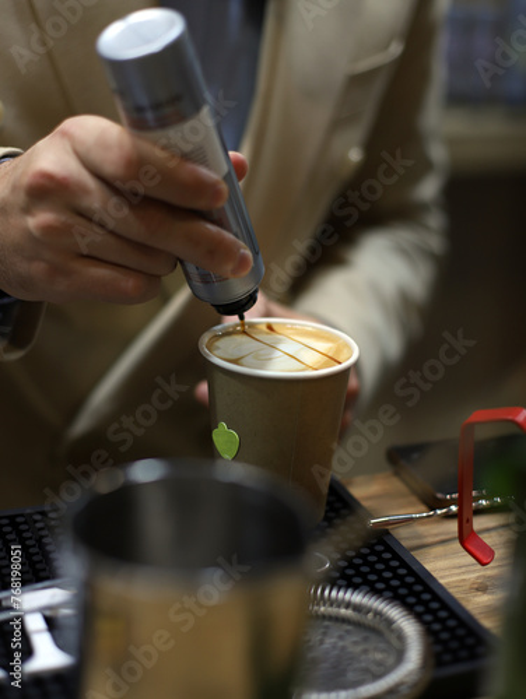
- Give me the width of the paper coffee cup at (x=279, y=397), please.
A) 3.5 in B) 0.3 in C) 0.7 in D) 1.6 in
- A) 3.5 in
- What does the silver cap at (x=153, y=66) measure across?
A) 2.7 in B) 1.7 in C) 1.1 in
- B) 1.7 in
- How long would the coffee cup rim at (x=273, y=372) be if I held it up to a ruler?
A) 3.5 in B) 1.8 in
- A) 3.5 in
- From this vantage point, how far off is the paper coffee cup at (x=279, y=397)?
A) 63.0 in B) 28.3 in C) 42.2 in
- B) 28.3 in
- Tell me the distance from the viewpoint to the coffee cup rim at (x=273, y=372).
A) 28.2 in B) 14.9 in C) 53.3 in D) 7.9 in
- A) 28.2 in
